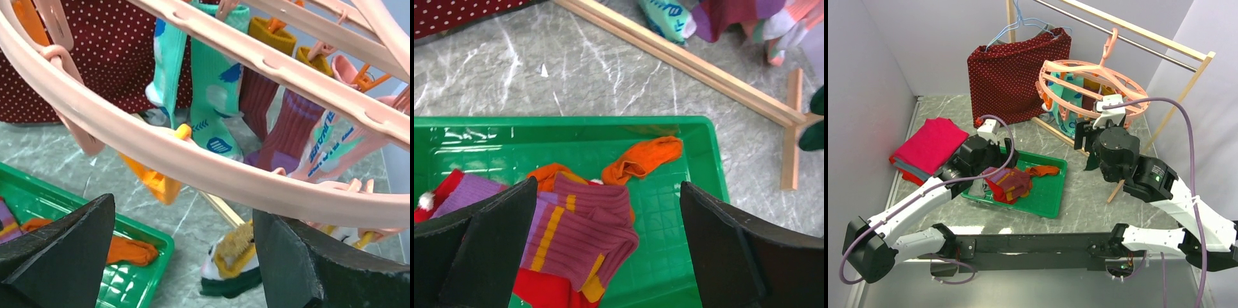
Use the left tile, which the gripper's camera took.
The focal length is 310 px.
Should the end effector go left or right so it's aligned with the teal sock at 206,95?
Right.
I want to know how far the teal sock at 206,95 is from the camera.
~53.1 centimetres.
